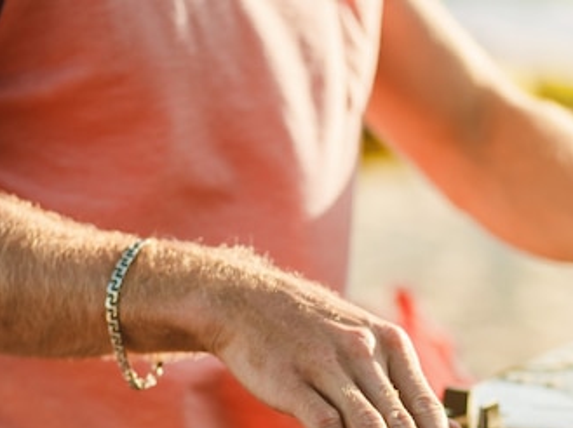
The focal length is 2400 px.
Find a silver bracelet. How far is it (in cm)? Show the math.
Location: (115, 322)
Edges: (124, 251), (134, 388)
Span in the image = sqrt((134 - 124)^2 + (388 - 251)^2) = 137 px
True span ≈ 7.2 cm
Depth = focal length * true span / span in the image = 2400 * 7.2 / 137 = 126.1 cm
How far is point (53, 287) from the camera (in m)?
1.262
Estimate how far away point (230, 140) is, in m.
1.490
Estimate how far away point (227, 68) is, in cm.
148.4
